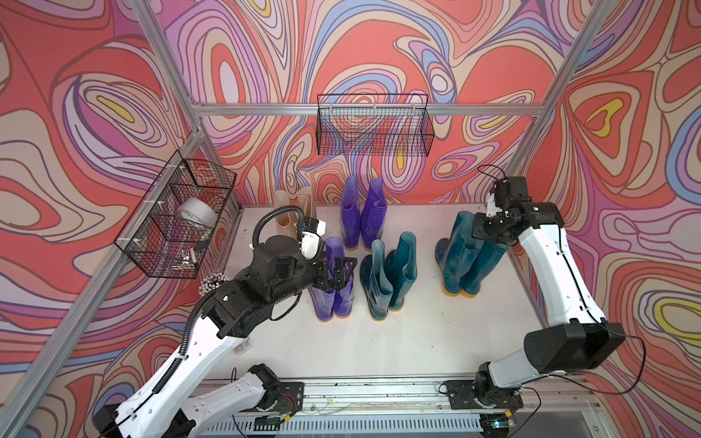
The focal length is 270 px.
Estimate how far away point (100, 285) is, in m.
0.560
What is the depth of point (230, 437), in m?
0.694
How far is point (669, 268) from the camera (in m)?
0.562
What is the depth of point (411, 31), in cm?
77.5
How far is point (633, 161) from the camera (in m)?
0.631
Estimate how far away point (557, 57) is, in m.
0.809
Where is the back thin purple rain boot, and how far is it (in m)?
(350, 208), 0.854 m
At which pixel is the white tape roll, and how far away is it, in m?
(197, 210), 0.752 m
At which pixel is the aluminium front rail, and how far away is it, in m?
(329, 406), 0.742 m
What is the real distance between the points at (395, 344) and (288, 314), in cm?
45.6
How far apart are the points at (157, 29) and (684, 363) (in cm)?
146.8
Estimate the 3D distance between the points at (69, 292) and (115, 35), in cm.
59.2
